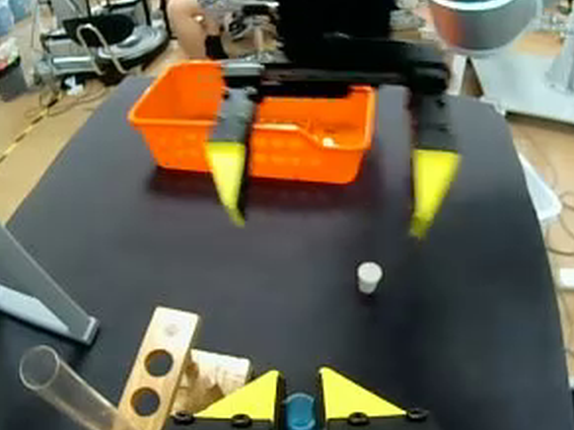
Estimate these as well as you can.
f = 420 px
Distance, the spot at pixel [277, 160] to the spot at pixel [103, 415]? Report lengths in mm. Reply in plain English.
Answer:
About 366 mm, straight-line.
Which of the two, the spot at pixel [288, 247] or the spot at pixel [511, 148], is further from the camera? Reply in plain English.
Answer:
It would be the spot at pixel [511, 148].
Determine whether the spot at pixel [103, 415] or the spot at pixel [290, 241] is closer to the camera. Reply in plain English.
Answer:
The nearer one is the spot at pixel [103, 415].
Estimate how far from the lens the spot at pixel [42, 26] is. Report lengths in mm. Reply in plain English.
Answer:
Looks like 3323 mm.
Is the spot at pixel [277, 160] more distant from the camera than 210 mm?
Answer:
Yep.
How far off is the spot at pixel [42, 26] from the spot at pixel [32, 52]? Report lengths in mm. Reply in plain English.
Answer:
Straight line: 931 mm.
